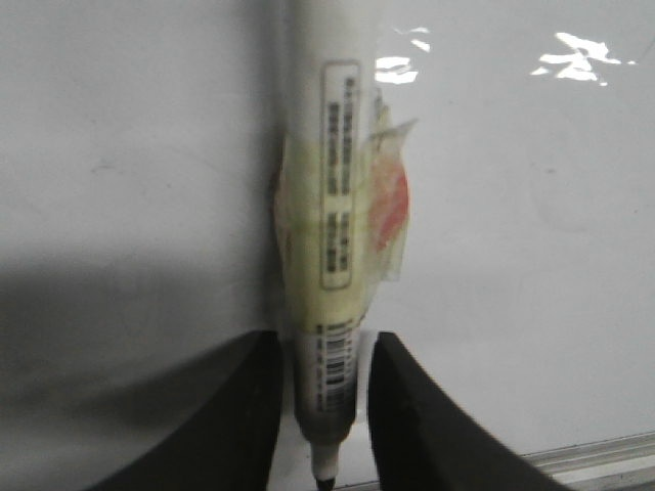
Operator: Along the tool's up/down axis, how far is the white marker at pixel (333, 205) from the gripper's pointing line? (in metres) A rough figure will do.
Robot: Aligning the fingers with the white marker at pixel (333, 205), as seen in the wrist camera, takes a vertical move of 0.05 meters up.
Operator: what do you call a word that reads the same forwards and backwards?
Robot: a palindrome
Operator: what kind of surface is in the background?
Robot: a shiny, pale grey surface
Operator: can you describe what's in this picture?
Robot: a pale, pen-like object with dark printing and a dark tip runs down the middle, with two dark gripper fingers on either side near the bottom. behind it is something ragged and cream-coloured with a red patch. the background is a glossy grey surface with bright reflections and a straight edge at the lower right.
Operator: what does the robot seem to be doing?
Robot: gripping or lining up with a pen-like object
